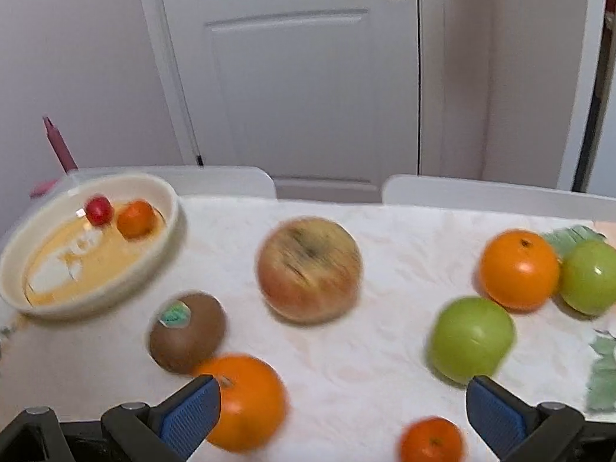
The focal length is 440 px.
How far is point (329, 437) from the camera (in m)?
0.250
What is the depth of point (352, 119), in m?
1.252
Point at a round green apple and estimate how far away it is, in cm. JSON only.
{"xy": [472, 338], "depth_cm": 24.1}
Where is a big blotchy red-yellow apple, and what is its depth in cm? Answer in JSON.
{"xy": [310, 269], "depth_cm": 27.5}
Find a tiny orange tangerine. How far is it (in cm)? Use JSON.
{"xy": [431, 449], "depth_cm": 21.0}
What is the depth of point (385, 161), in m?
1.335
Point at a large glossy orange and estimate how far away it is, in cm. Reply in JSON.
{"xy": [247, 404], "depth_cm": 22.6}
